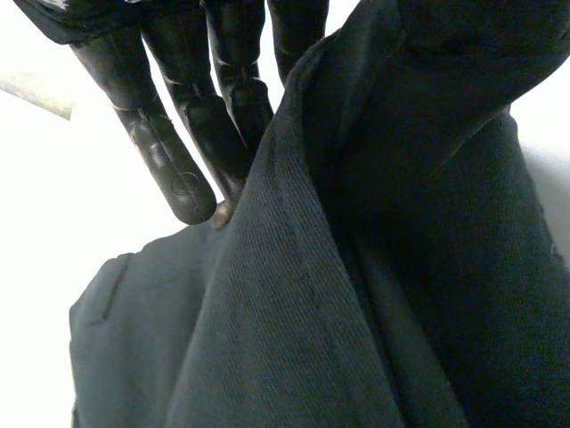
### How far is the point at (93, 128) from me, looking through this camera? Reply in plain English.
Estimated at 53.5 cm.

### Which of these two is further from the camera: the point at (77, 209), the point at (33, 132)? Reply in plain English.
The point at (33, 132).

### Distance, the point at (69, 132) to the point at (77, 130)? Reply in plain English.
Approximately 4.2 cm.

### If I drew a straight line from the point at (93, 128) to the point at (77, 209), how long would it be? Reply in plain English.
Somewhere around 14.0 cm.

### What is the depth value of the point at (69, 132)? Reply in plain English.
Maybe 62.4 cm.

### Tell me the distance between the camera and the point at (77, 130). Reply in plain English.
Approximately 59.5 cm.

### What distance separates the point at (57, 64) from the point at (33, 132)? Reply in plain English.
Roughly 14.9 cm.

